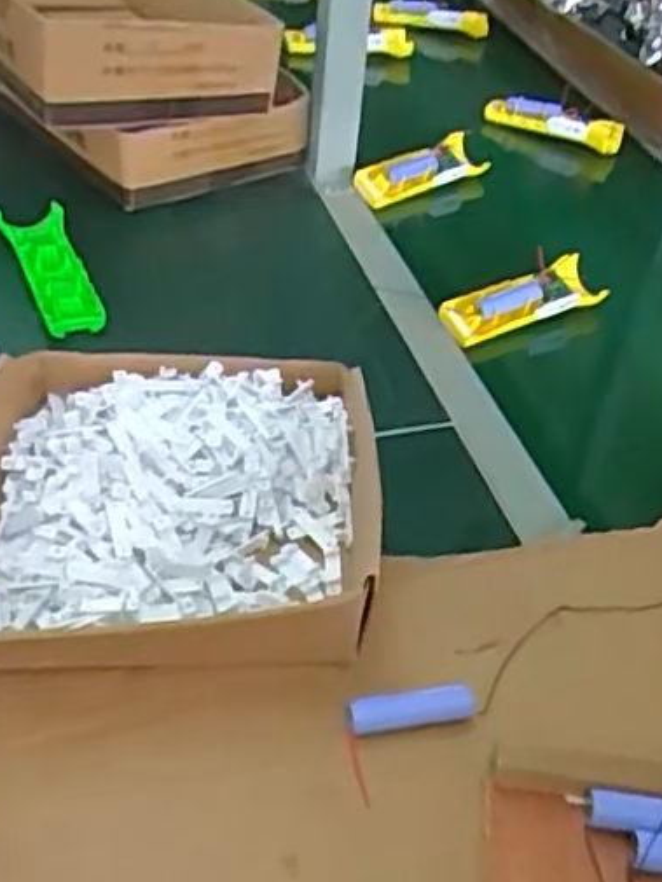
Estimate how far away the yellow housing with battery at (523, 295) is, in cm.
87.6
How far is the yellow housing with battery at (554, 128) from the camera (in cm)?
119.9
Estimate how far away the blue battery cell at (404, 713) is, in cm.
53.3
